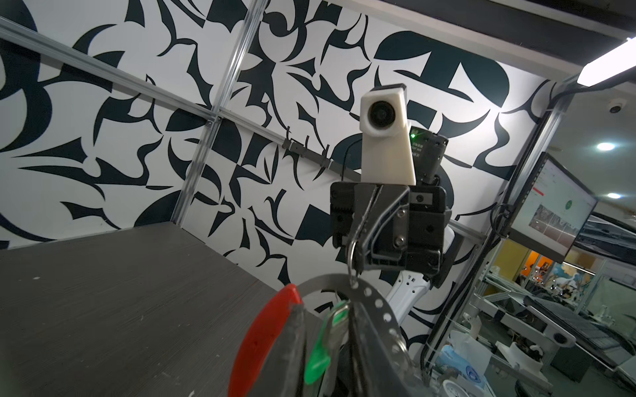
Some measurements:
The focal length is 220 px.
Q1. Find the distance between point (231, 193) and the camera. I need it in cm.
A1. 87.0

Q2. Find the distance between point (324, 100) and the camera. I need it in cm.
A2. 79.0

Q3. Find the distance between point (291, 374) and the camera. I need it in cm.
A3. 6.2

